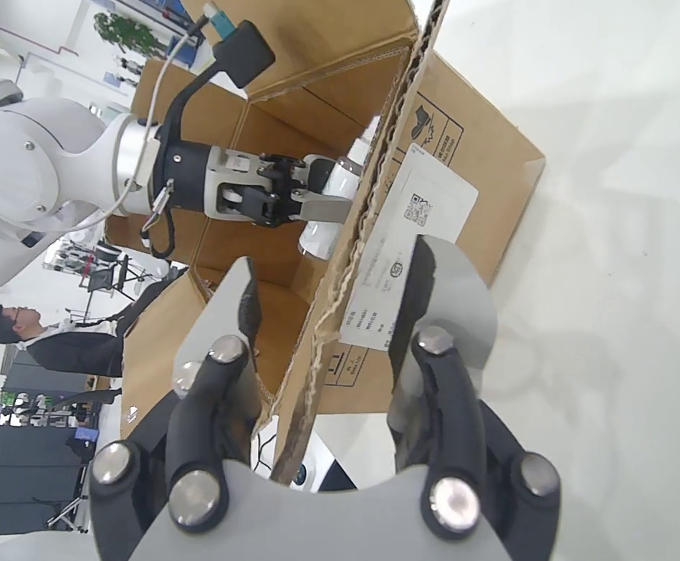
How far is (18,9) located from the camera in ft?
14.413

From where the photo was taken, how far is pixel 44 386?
157.33 inches

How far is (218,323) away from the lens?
97 mm

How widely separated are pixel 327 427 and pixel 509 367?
23.4 centimetres

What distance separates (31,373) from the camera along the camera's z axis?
154.20 inches

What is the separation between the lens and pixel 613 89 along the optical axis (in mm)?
238

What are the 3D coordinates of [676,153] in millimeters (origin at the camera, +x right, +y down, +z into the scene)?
(216, -81, 202)

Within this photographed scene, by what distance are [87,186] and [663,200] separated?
39.3 centimetres

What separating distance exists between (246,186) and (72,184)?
0.124 metres

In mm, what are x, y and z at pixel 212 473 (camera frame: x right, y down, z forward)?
(-23, 35, 61)

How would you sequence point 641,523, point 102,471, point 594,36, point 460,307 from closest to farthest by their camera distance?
1. point 102,471
2. point 460,307
3. point 641,523
4. point 594,36

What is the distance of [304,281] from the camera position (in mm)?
498

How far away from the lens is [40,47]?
4.828 metres

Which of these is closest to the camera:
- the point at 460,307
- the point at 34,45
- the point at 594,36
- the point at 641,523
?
the point at 460,307

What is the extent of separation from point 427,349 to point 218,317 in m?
0.059

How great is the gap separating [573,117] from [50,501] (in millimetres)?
6379

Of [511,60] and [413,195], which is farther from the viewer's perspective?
[511,60]

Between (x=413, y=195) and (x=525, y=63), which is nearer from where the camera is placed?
(x=413, y=195)

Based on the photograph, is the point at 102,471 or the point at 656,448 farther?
the point at 656,448

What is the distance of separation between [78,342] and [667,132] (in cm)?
257.2

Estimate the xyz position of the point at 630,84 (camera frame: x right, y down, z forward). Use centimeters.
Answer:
(21.3, -14.3, 23.0)

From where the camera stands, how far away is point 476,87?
33.3 centimetres

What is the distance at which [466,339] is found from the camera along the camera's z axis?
0.093 metres
